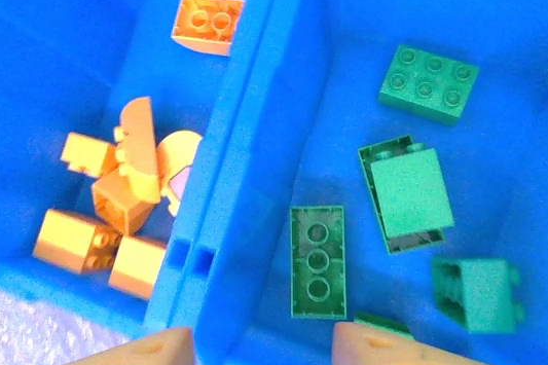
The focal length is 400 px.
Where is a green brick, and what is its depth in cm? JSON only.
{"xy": [429, 84], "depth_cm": 23.2}
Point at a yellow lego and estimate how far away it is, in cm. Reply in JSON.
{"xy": [205, 23], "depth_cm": 26.7}
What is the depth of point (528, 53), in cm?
21.3
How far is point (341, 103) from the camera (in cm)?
26.2
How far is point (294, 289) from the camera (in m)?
0.233
